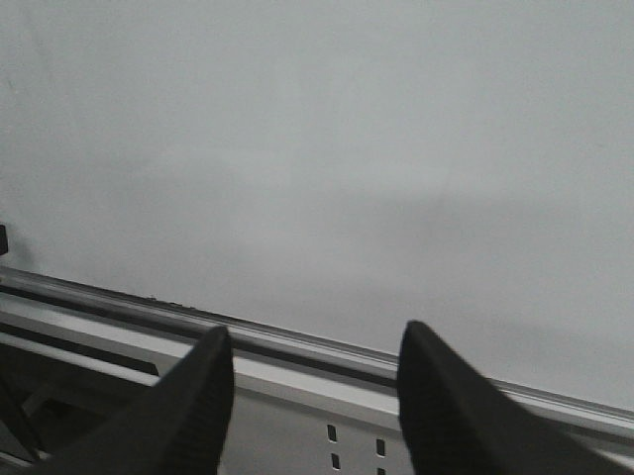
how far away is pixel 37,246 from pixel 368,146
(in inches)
10.9 in
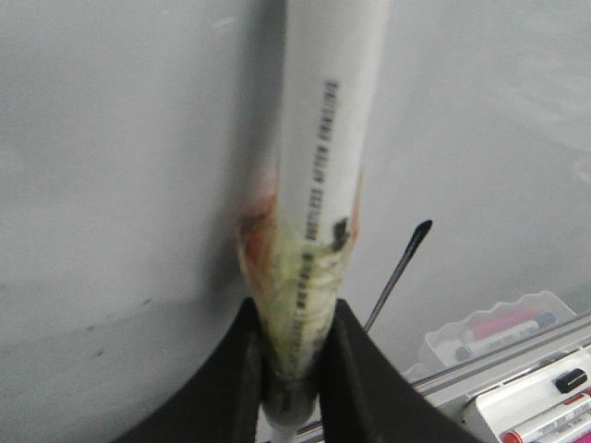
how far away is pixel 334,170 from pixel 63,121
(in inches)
1.8 in
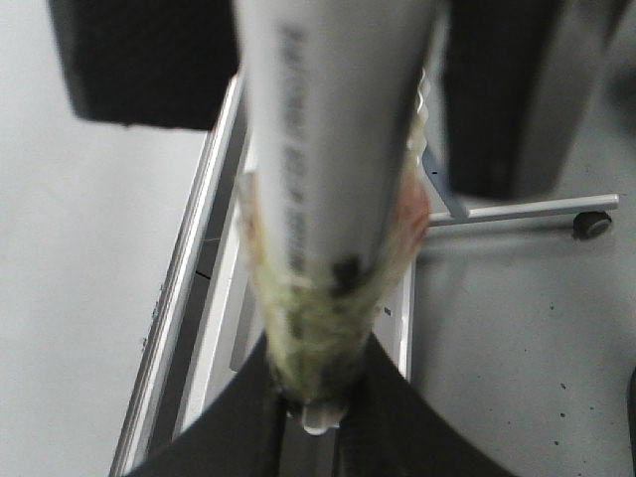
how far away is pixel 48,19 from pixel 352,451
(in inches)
10.6 in
